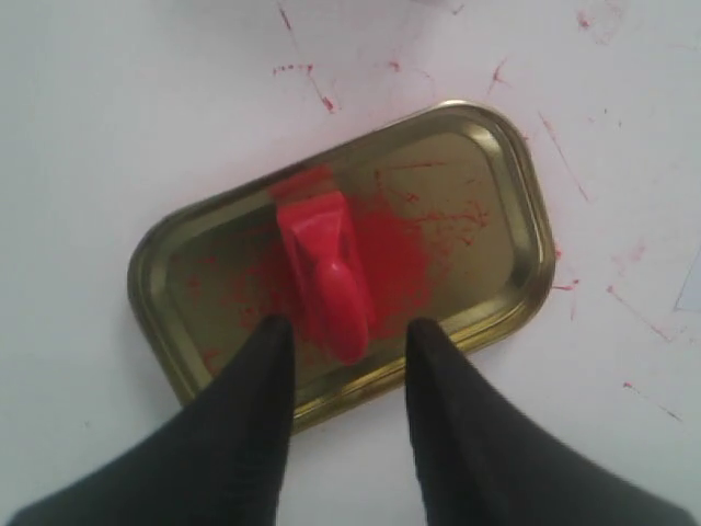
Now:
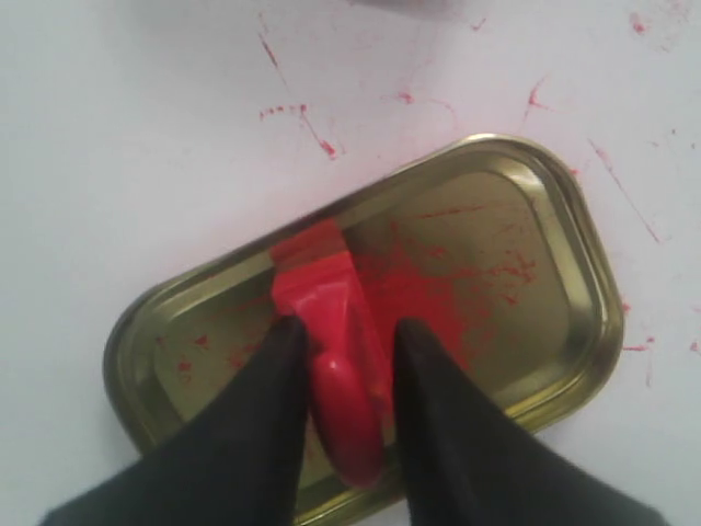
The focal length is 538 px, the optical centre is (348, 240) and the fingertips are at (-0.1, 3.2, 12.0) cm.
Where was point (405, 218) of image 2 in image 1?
[387, 168]
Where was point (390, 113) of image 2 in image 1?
[381, 78]
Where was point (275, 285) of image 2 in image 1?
[278, 214]
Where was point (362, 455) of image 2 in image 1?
[352, 335]
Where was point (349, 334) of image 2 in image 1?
[341, 253]
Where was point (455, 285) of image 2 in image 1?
[423, 226]
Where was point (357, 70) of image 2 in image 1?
[357, 39]
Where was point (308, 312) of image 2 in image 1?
[306, 235]
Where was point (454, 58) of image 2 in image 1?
[436, 36]
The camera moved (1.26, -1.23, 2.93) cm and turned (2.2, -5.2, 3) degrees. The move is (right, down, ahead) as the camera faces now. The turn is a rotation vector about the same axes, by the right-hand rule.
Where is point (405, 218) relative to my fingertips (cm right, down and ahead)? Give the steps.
Same point in image 1: (387, 168)
Lens distortion: small
Corrected for the turn = (387, 168) rotated by (-2.2, 5.2, -3) degrees = (433, 185)
Parallax in y = 185 - 218 = -33 px
Pixels from centre = 185 - 240 = -55 px
Depth = (focal length * move down - pixels from centre * move ahead) / parallax = (538 * (-1.23) - (-55) * 2.93) / (-33) = (-661.74 - (-161.15)) / (-33) = -500.59 / (-33) = 15.2 cm
Right of the camera = (x - centre x) * depth / focal length = (405 - 348) * 15.2 / 538 = 1.6 cm
Down from the camera = (y - centre y) * depth / focal length = (218 - 240) * 15.2 / 538 = -0.6 cm
Offset = (right, down, depth) - fingertips = (1.6, -0.6, 15.2) - (-0.1, 3.2, 12.0) = (1.7, -3.8, 3.2) cm
Would closing now pinch that exact spot? no
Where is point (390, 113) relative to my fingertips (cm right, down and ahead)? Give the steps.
Same point in image 1: (381, 78)
Lens distortion: small
Corrected for the turn = (381, 78) rotated by (-2.2, 5.2, -3) degrees = (422, 96)
Parallax in x = 422 - 390 = 32 px
Pixels from centre = 422 - 348 = 74 px
Depth = (focal length * move right - pixels from centre * move ahead) / parallax = (538 * 1.26 - 74 * 2.93) / 32 = (677.88 - 216.82) / 32 = 461.06 / 32 = 14.4 cm
Right of the camera = (x - centre x) * depth / focal length = (390 - 348) * 14.4 / 538 = 1.1 cm
Down from the camera = (y - centre y) * depth / focal length = (113 - 240) * 14.4 / 538 = -3.4 cm
Offset = (right, down, depth) - fingertips = (1.1, -3.4, 14.4) - (-0.1, 3.2, 12.0) = (1.2, -6.6, 2.4) cm
Would closing now pinch that exact spot? no
